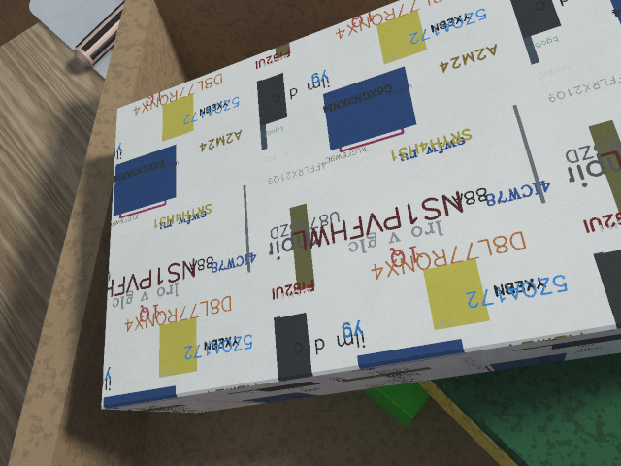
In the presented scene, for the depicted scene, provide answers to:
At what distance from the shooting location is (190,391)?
0.448ft

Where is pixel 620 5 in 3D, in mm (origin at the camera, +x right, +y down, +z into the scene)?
(74, -55, 125)

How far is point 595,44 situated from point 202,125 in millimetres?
111

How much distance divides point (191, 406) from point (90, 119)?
219 millimetres

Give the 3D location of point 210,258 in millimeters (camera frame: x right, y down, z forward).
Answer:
(-28, 7, 148)

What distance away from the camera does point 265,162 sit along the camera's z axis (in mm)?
151

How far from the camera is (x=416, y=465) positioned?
216 millimetres

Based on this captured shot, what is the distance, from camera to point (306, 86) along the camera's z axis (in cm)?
15.5

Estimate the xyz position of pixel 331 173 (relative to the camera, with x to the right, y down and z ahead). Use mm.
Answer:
(6, -16, 141)

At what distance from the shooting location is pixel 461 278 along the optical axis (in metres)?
0.119

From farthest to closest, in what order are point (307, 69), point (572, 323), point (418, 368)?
point (307, 69)
point (418, 368)
point (572, 323)

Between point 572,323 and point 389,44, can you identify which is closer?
point 572,323

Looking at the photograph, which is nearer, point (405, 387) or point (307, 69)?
point (307, 69)

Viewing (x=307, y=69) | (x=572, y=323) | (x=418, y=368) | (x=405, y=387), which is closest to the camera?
(x=572, y=323)

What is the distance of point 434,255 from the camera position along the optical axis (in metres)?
0.123

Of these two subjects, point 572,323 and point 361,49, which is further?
point 361,49

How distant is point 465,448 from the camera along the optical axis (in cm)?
21.7

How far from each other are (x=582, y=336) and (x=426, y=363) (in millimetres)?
34

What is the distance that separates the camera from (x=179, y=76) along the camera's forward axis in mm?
278

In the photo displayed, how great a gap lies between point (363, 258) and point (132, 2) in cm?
18.9

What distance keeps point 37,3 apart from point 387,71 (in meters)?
0.325

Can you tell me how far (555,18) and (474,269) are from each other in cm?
6.7

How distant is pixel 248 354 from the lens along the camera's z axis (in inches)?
5.25
